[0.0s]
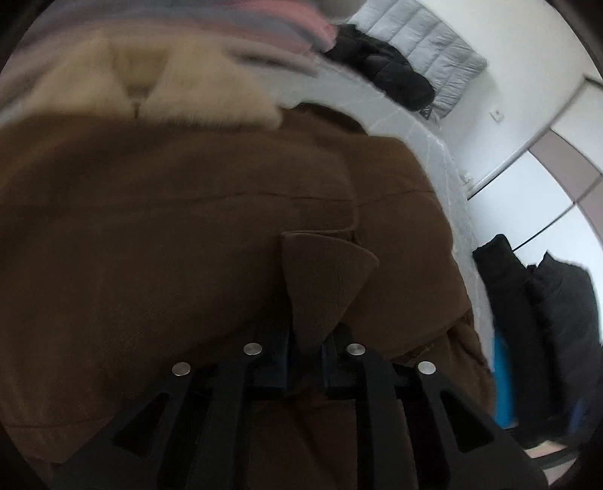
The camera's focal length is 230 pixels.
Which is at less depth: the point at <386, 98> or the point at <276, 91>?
The point at <276, 91>.

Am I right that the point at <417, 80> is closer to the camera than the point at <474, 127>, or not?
Yep.

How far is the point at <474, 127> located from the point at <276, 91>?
162.2 cm.

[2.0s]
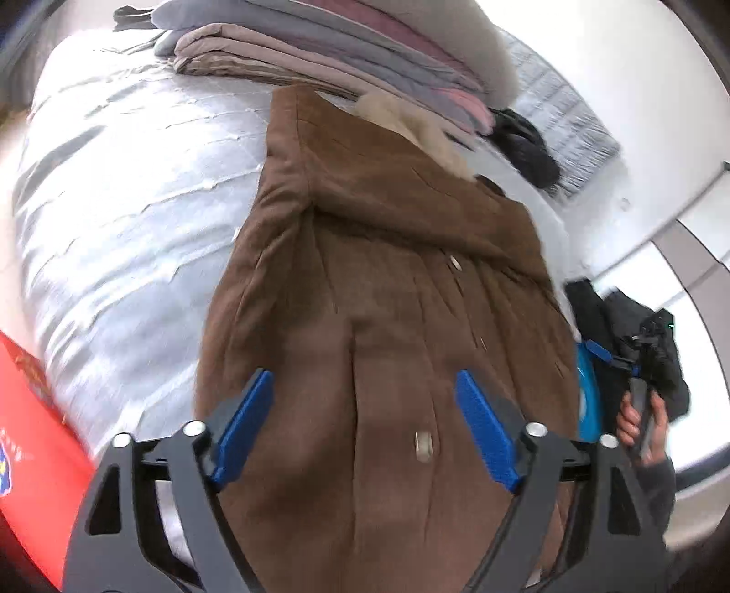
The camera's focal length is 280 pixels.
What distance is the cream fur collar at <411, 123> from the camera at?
51.0 cm.

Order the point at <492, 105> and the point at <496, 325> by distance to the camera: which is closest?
The point at <496, 325>.

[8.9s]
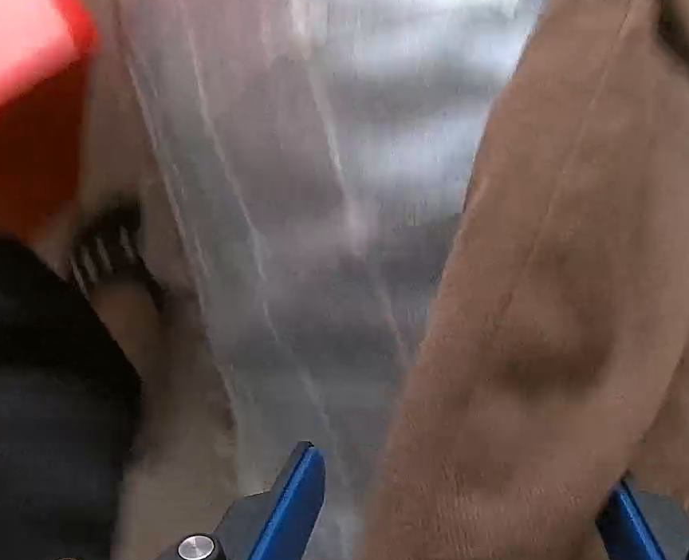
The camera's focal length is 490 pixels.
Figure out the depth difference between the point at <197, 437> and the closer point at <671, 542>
29.4 cm.

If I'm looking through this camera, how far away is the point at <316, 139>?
15.9 cm.

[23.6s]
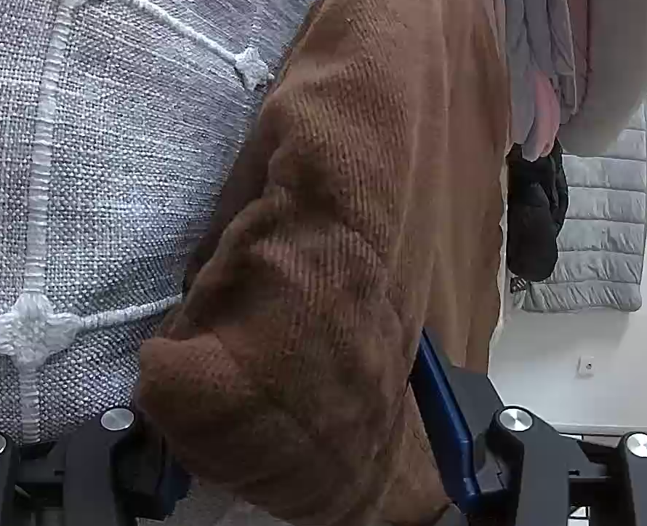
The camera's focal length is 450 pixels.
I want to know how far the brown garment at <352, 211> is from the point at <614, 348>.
227.8 cm.

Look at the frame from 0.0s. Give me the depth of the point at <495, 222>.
120.6 cm.

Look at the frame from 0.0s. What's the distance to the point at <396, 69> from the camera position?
67.0 cm.

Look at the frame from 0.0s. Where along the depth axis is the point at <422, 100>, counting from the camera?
76.4 cm.

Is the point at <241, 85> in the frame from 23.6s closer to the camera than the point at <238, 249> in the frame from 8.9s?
Yep.

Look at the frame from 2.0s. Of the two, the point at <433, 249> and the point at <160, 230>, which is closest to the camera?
The point at <160, 230>.

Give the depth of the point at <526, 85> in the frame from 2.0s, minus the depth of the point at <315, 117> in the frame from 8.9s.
103.7 cm.

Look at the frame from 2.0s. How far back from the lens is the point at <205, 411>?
11.8 cm.

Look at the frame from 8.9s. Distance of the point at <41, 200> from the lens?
32.4 cm.

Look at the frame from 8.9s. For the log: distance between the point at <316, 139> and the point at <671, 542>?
15.0 cm.

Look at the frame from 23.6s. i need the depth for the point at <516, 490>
6.5 cm.

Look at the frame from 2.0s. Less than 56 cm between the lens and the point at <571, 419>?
Yep.

